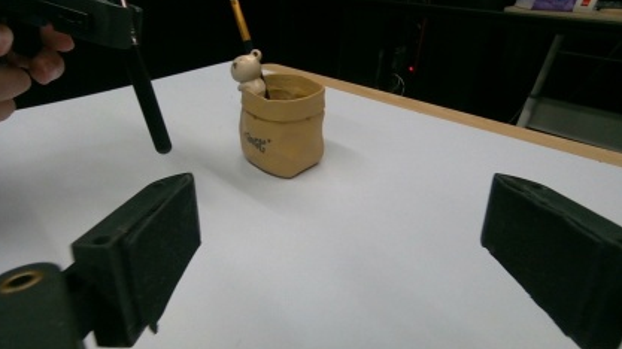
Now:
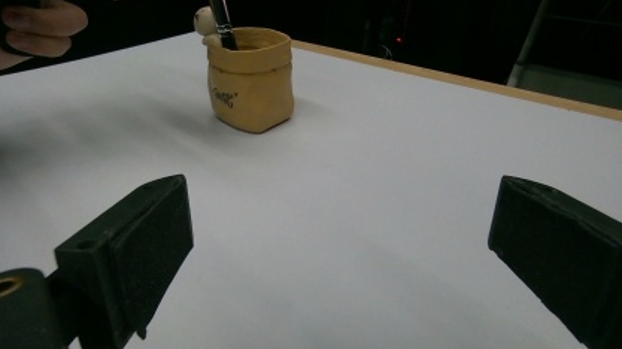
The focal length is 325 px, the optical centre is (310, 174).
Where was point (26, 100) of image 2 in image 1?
[59, 133]
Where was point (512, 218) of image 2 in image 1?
on the gripper
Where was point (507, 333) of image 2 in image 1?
out of view
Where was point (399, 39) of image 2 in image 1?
[411, 68]
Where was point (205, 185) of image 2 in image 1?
[237, 235]
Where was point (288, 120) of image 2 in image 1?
[317, 164]
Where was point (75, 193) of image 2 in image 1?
hidden
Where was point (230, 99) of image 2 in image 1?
[262, 144]
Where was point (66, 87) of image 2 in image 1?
[97, 120]
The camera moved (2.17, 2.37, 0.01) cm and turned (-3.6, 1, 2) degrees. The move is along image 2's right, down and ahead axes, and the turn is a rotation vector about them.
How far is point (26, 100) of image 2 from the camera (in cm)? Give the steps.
In image 1: (59, 133)
Lens distortion: small
With the camera's turn undone = (59, 133) rotated by (3.6, -1, -2) degrees = (46, 120)
Parallax in x = 46 − 26 = 20 px
Pixels from centre = 46 − 310 = -264 px
Depth = (focal length × move right − pixels from centre × move ahead) ÷ parallax = (325 × 2.17 − (-264) × 0.01) ÷ 20 = (705.25 − (-2.64)) ÷ 20 = 707.89 ÷ 20 = 35.4 cm
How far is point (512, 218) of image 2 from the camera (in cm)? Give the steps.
In image 1: it moves with the camera, so can't triangulate
Estimated depth ≈ 8.2 cm
